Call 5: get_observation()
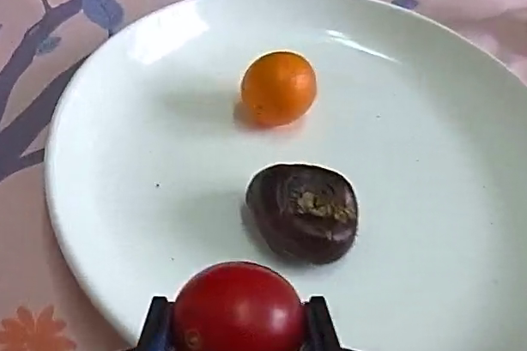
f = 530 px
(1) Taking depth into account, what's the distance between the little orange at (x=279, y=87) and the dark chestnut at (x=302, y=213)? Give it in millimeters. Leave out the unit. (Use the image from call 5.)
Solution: 72
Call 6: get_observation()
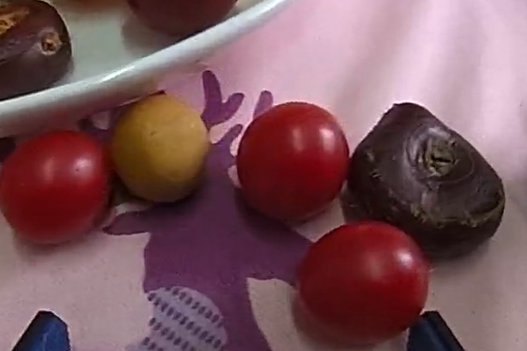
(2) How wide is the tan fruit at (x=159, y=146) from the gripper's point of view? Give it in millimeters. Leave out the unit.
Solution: 28
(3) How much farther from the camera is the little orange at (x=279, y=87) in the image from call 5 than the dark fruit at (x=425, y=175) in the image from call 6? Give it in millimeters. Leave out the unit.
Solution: 116
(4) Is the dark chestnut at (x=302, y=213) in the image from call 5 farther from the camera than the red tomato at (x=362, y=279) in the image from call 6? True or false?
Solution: True
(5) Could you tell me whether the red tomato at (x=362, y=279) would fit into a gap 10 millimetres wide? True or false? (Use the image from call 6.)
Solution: False
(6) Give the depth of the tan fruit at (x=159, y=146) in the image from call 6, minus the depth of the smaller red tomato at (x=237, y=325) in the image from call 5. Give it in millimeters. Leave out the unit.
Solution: 29
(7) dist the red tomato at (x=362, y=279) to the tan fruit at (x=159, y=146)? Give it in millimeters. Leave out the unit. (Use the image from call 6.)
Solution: 60
